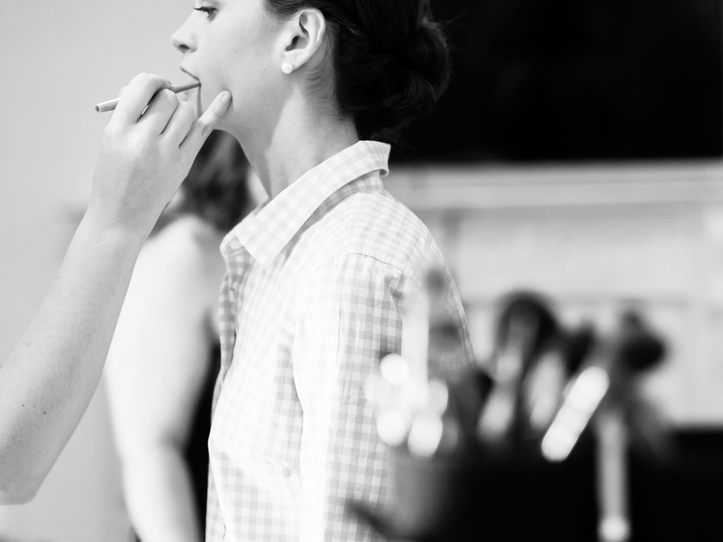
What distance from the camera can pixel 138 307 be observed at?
62.7 inches

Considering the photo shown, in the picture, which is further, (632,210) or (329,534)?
(632,210)

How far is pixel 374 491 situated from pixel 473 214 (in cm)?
273

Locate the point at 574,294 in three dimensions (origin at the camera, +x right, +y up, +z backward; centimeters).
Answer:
(63, -7, -351)

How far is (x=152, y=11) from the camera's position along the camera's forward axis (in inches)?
144

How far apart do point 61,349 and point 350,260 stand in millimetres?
239

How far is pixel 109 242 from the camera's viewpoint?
922 millimetres

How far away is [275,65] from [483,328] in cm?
255

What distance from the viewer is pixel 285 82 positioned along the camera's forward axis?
1.05 meters

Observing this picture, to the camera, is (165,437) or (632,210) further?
(632,210)

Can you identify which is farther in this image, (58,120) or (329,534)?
(58,120)

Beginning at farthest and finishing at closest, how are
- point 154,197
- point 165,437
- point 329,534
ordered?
point 165,437 → point 154,197 → point 329,534

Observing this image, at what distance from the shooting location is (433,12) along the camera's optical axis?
3.62 m

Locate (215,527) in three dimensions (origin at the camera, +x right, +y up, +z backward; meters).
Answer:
(-0.13, -0.22, -0.99)

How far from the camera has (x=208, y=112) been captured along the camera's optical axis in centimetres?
103

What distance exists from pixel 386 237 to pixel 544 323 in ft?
1.33

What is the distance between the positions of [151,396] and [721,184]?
2.29 meters

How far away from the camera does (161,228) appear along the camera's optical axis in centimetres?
174

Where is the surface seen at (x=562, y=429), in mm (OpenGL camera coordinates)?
(82, -65, -485)

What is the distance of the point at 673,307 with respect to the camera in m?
3.46

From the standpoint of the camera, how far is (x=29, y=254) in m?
3.64

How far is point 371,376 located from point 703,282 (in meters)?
2.76

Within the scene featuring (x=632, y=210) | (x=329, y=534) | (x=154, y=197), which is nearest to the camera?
(x=329, y=534)
